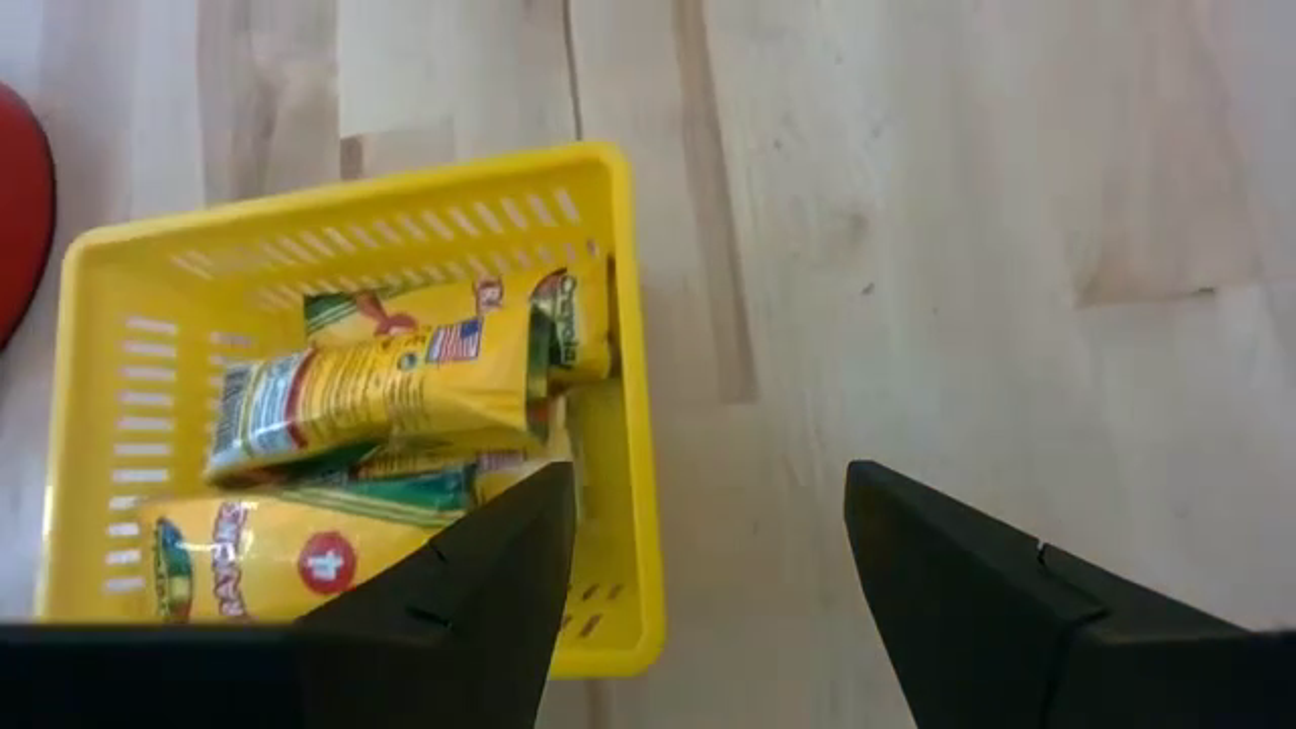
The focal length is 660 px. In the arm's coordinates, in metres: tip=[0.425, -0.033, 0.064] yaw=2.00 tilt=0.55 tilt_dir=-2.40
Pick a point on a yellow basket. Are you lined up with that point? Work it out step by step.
Yellow basket: pixel (187, 284)
Where the gripper would land: (743, 485)
Offset right in the picture ≈ -0.154 m
Offset up in the picture ≈ 0.057 m
Picture right, in the arm's axes = (cos(yaw), sin(yaw)) = (cos(2.00), sin(2.00)) = (-0.416, 0.909)
Picture up, in the arm's axes = (-sin(yaw), cos(yaw)) = (-0.909, -0.416)
Move = offset right * picture right + offset up * picture up = -0.154 * (-0.416, 0.909) + 0.057 * (-0.909, -0.416) = (0.012, -0.164) m
New position = tip + move = (0.425, -0.033) + (0.012, -0.164) = (0.437, -0.197) m
Length of the move = sqrt(0.012^2 + (-0.164)^2) = 0.164 m
Lined up (within 0.02 m)? 0.164 >= 0.02, so no
